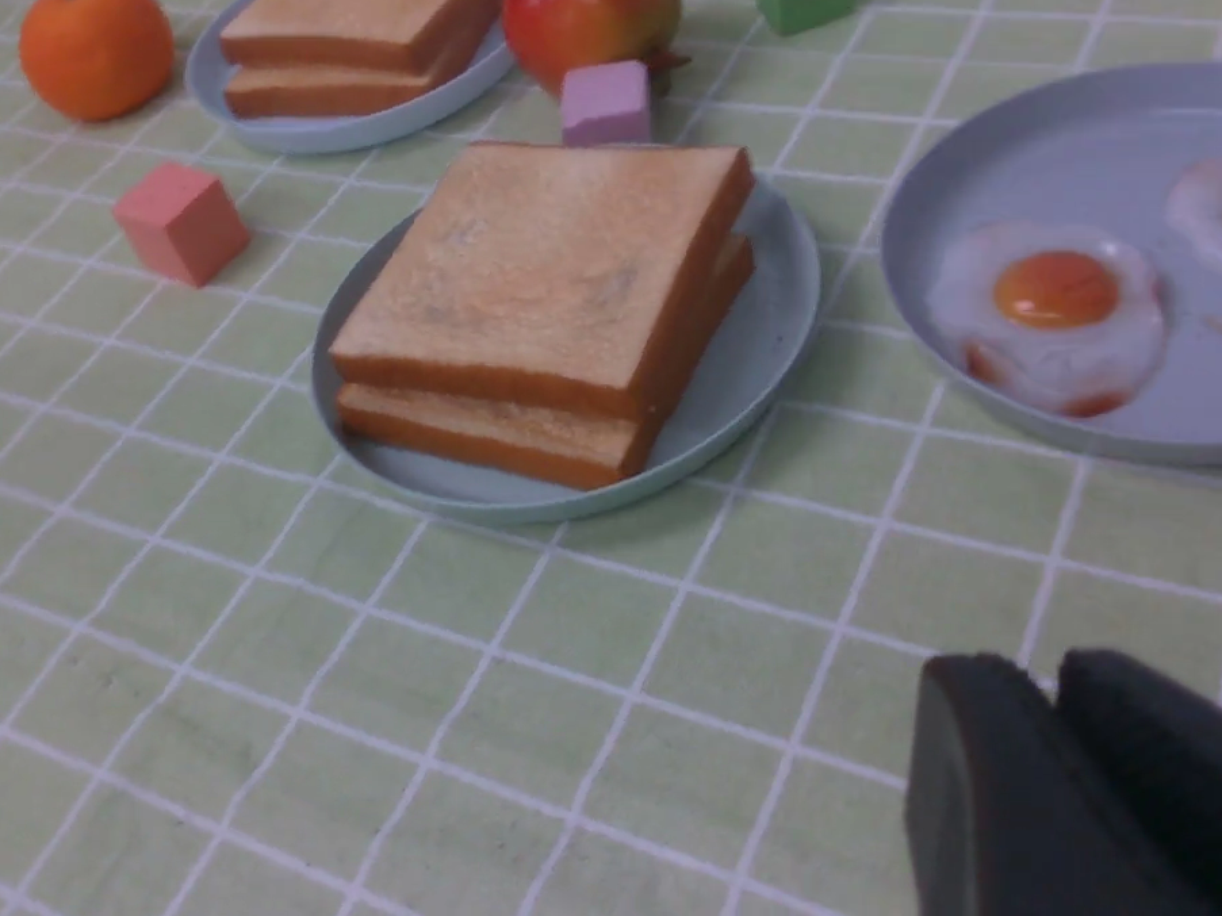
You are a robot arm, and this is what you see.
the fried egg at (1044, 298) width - 0.076 meters
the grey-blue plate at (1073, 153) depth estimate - 0.455 meters
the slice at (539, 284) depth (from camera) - 0.415 meters
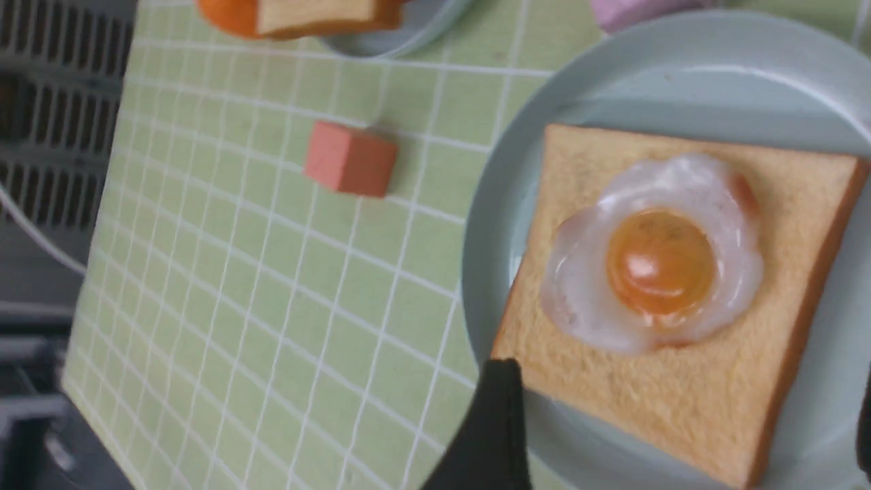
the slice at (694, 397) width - 0.110 meters
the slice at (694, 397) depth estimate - 0.222 meters
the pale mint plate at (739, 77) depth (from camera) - 0.227 meters
